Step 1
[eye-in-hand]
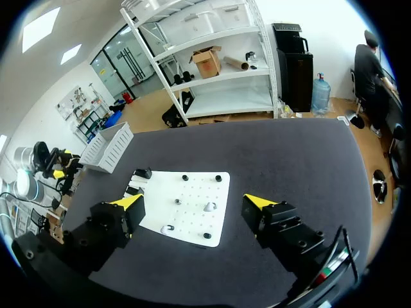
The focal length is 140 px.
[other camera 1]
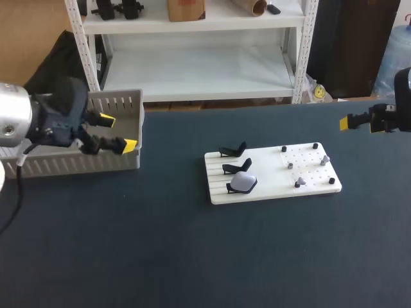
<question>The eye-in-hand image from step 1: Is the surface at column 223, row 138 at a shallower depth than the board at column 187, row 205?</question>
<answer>No</answer>
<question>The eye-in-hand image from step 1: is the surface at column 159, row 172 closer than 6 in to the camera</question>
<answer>No</answer>
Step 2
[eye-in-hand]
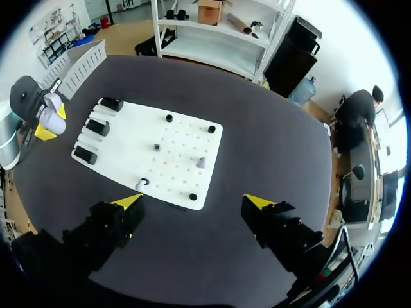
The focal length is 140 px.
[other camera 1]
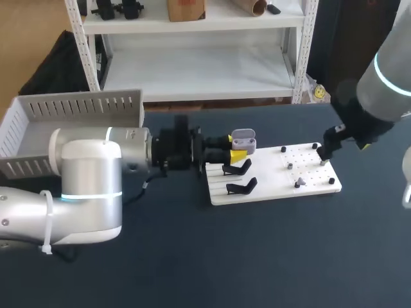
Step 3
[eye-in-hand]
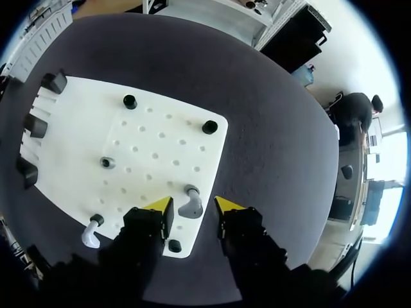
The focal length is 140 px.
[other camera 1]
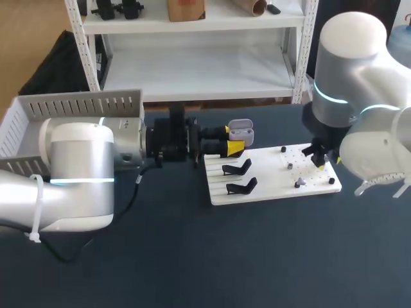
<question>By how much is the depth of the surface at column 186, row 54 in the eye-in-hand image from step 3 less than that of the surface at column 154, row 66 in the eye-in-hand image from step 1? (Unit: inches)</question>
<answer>42.4 in</answer>
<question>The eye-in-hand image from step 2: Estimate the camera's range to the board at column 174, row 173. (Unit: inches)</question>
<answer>8.6 in</answer>
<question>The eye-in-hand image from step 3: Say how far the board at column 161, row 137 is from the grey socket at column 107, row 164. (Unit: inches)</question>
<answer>2.2 in</answer>
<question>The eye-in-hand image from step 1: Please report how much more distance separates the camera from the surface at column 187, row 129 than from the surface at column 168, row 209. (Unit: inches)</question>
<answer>6.9 in</answer>
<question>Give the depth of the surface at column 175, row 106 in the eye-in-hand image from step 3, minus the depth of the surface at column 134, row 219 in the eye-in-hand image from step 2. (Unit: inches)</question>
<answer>2.1 in</answer>
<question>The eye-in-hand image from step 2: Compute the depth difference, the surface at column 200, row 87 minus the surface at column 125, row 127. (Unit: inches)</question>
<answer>2.1 in</answer>
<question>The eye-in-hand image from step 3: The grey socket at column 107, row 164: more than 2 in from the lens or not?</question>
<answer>Yes</answer>
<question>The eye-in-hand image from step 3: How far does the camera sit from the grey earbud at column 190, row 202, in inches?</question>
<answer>3.6 in</answer>
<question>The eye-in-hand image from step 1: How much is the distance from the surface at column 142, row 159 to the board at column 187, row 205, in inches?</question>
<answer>10.1 in</answer>
